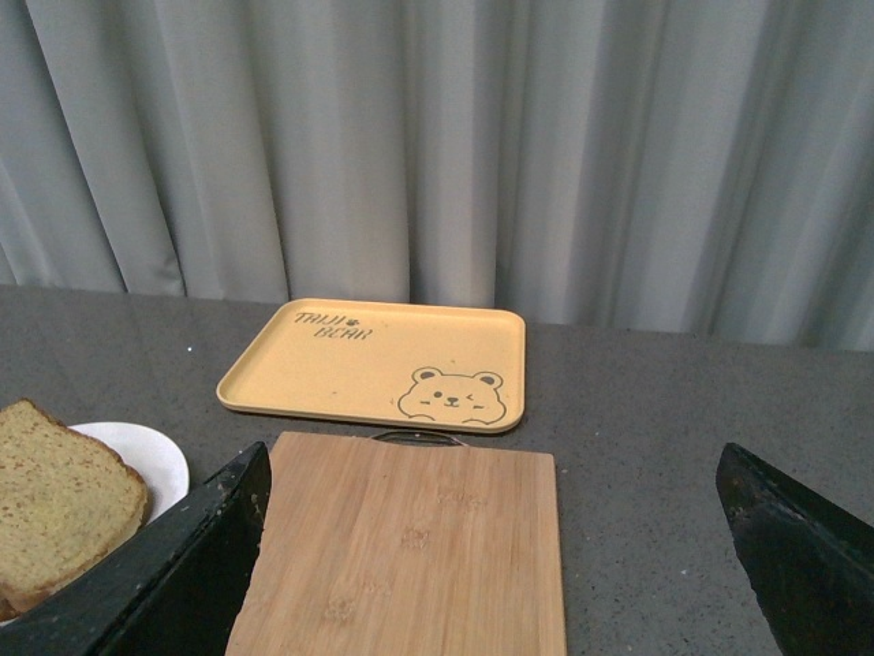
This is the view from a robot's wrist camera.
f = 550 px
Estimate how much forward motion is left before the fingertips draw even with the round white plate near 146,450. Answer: ~26.2 cm
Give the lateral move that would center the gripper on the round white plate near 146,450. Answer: 25.0 cm left
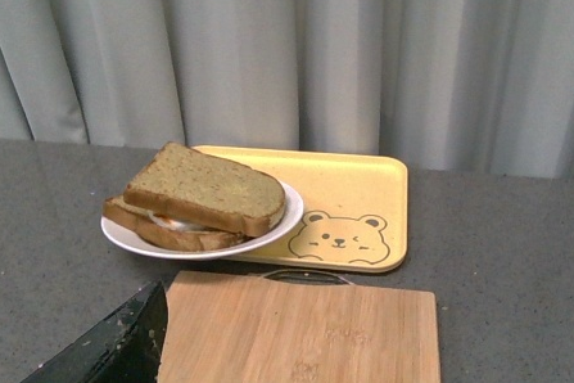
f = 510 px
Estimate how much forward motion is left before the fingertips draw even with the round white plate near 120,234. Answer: ~31.7 cm
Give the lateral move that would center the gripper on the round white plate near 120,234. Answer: 20.3 cm left
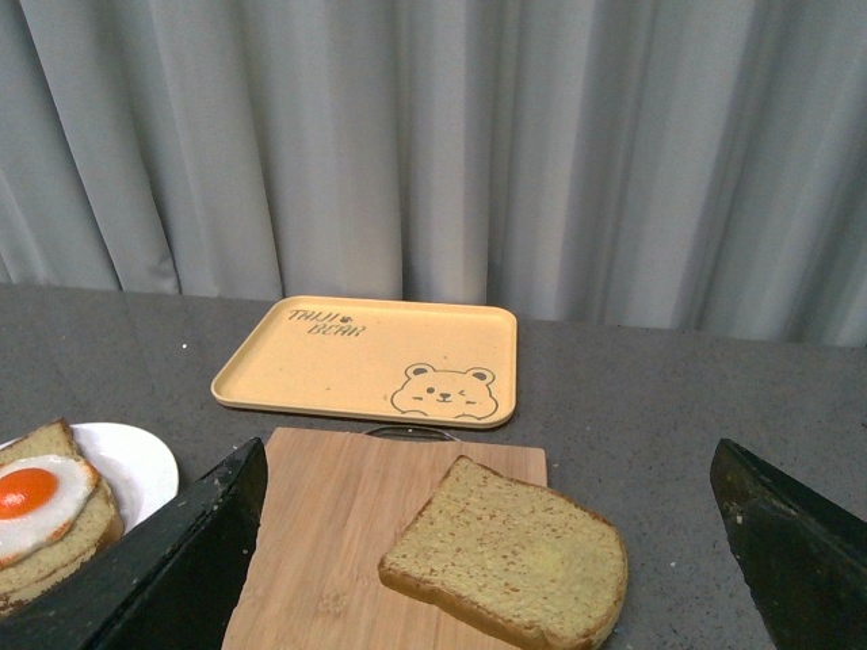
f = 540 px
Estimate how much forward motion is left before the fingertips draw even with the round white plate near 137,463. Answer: ~25.1 cm
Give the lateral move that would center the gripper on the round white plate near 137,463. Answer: 25.4 cm left
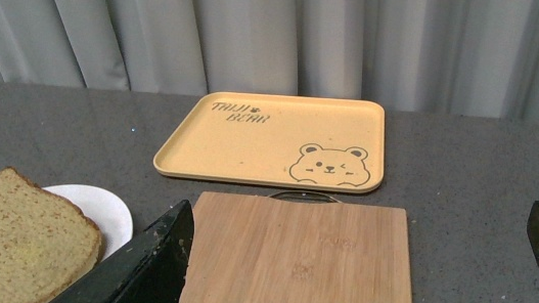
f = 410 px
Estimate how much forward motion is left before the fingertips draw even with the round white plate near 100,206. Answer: ~26.3 cm
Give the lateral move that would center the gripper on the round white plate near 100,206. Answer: 25.0 cm left
